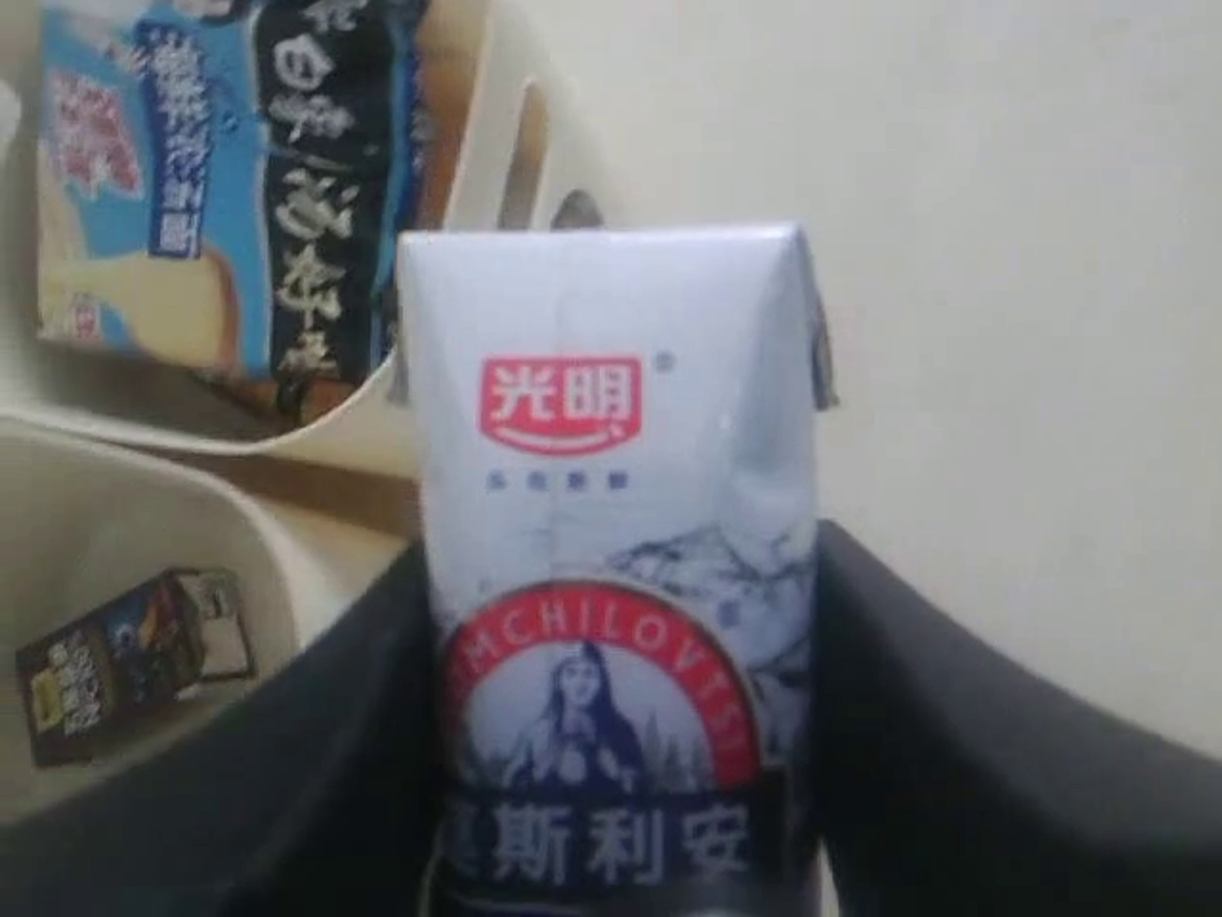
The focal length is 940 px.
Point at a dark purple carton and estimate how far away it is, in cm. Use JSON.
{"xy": [132, 661], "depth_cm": 38.6}
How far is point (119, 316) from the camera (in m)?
0.352
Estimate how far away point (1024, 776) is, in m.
0.067
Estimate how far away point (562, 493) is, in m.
0.094
